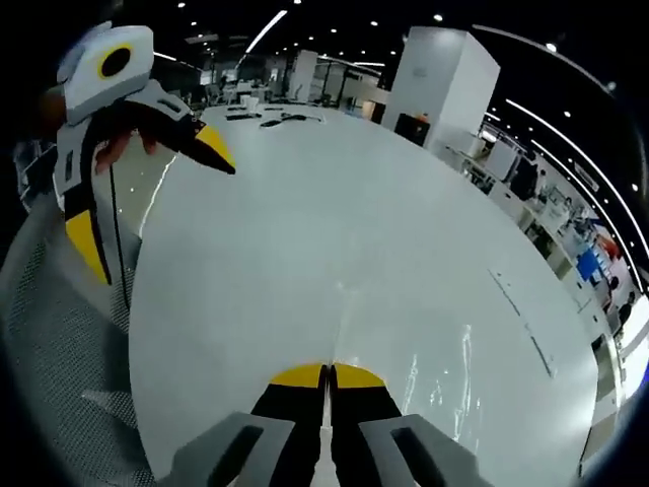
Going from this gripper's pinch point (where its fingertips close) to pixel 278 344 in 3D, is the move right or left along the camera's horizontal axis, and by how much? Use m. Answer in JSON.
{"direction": "left", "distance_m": 0.054}

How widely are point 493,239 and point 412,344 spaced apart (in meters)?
0.474

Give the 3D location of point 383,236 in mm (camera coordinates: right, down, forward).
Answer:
(94, -40, 334)

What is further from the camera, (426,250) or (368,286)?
(426,250)

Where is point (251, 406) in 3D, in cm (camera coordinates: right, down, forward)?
(-6.0, 11.9, 14.0)

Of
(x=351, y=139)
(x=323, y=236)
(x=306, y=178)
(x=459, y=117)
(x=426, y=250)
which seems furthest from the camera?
(x=459, y=117)

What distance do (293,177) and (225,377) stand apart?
1.232ft

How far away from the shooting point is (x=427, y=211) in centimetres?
44.5

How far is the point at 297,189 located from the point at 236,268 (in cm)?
20.8

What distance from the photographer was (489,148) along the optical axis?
1.575 m

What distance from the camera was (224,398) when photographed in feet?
0.452

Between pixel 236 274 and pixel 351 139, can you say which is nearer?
pixel 236 274

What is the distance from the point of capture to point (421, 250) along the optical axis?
1.100 feet

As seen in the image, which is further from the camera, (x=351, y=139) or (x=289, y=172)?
(x=351, y=139)

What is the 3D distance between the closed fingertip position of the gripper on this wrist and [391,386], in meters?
0.098

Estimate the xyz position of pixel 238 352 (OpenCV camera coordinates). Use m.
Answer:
(-0.077, 0.082, 0.170)

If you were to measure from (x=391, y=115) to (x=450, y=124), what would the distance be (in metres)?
0.798

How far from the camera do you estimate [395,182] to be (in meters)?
0.521

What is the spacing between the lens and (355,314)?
227mm

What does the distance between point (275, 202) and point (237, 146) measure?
30.9 centimetres

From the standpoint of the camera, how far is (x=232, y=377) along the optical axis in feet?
0.500

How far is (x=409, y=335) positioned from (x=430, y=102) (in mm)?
2605

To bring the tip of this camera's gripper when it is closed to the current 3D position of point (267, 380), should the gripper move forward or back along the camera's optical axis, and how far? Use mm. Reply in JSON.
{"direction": "forward", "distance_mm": 32}

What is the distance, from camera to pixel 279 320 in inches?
7.96

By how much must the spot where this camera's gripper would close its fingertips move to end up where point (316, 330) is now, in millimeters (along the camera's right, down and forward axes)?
(-19, 12, 76)

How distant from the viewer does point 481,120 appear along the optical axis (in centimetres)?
176.1

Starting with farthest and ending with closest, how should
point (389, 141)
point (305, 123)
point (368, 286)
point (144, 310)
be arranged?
point (389, 141) > point (305, 123) > point (368, 286) > point (144, 310)
